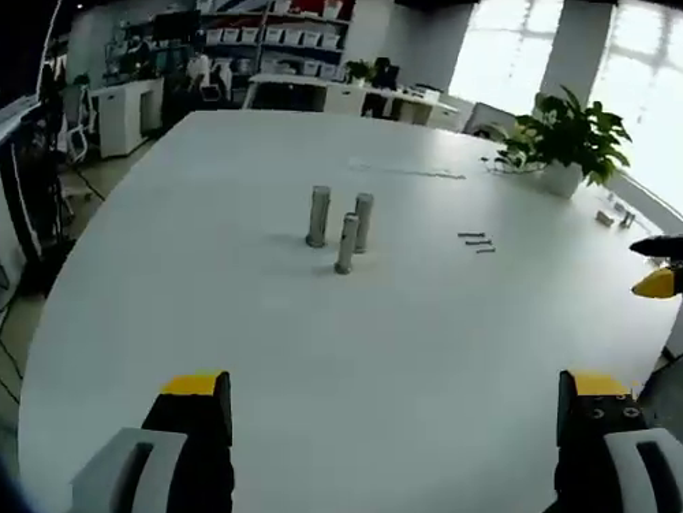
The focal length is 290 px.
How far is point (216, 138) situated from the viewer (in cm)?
61.2

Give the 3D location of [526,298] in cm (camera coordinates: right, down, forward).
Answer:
(22.3, 5.4, 29.7)

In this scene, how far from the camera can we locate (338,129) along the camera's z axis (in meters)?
0.822

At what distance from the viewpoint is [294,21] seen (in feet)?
12.380

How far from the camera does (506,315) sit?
27.1 cm

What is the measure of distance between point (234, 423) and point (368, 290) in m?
0.175

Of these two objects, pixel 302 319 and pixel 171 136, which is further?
pixel 171 136

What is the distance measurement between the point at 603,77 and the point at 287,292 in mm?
3070

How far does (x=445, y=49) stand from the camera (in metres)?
3.650

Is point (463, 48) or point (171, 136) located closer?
point (171, 136)

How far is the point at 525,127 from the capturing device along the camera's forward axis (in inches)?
27.67

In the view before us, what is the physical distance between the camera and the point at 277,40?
3.878 m

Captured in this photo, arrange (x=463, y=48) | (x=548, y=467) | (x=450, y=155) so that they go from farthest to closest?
(x=463, y=48) → (x=450, y=155) → (x=548, y=467)

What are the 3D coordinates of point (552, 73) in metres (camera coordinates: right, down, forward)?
(2.046, -1.889, 1.896)

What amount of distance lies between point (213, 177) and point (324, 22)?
5287 millimetres

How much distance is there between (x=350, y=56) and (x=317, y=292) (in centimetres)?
556.9

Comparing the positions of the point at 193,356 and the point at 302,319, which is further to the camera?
the point at 302,319

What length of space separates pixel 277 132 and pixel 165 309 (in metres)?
0.612

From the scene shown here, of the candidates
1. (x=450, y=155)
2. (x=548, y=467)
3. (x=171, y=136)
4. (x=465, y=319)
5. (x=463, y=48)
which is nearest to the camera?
(x=548, y=467)

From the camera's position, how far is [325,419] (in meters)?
0.173

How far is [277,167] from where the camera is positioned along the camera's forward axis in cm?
50.1

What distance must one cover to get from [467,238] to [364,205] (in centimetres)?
19.1

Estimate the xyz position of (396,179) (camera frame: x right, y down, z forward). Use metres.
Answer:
(0.104, -0.147, 0.534)
